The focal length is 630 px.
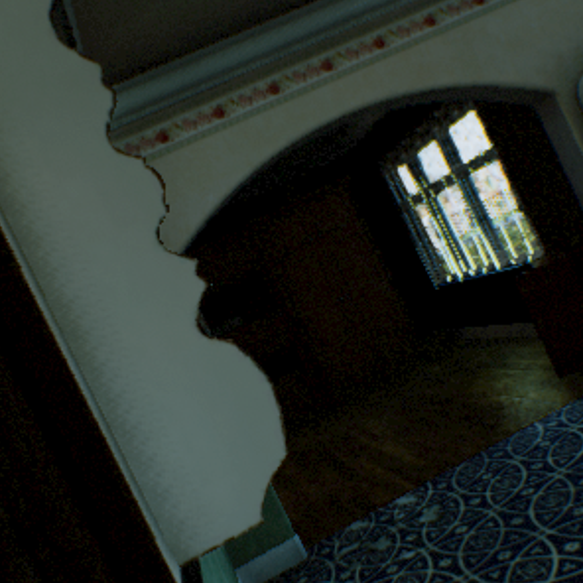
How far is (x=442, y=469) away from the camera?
4429mm

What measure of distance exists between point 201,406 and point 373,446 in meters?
4.46

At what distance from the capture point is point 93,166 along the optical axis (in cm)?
149

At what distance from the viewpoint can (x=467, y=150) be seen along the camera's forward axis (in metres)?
70.7

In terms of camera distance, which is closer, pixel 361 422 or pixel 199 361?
pixel 199 361

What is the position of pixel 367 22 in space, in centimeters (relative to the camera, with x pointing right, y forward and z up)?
(49, 442, 180)

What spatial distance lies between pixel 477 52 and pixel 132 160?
373 centimetres

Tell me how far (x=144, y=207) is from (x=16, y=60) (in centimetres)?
45

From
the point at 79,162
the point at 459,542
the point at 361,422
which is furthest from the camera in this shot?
the point at 361,422

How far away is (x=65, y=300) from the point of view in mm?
1441

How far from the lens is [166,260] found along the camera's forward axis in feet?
4.92

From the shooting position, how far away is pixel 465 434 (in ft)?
16.1

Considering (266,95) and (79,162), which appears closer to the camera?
(79,162)

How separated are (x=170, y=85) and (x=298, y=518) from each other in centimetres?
323

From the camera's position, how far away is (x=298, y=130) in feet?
13.9

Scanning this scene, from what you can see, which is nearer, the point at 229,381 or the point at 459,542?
the point at 229,381

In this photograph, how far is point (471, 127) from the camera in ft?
230

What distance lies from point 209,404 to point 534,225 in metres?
5.15

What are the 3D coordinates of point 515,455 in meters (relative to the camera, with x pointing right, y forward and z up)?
(1.42, 4.12, -1.08)

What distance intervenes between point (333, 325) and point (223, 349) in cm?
664

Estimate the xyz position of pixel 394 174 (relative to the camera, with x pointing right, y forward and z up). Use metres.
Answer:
(11.27, 72.58, 12.85)

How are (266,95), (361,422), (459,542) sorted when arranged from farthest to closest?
(361,422) → (266,95) → (459,542)

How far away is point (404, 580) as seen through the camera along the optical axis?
321cm
